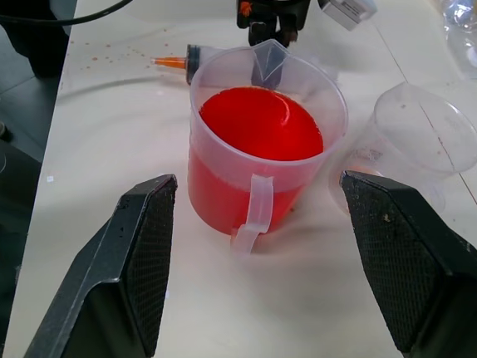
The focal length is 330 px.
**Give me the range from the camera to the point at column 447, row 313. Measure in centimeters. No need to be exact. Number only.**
6

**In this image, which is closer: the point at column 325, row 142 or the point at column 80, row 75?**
point at column 325, row 142

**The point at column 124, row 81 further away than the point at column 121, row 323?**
yep

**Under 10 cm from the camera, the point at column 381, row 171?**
nope

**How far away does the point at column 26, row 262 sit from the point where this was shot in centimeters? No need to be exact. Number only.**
22

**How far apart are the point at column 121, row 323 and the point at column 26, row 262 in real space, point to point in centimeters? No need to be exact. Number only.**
20

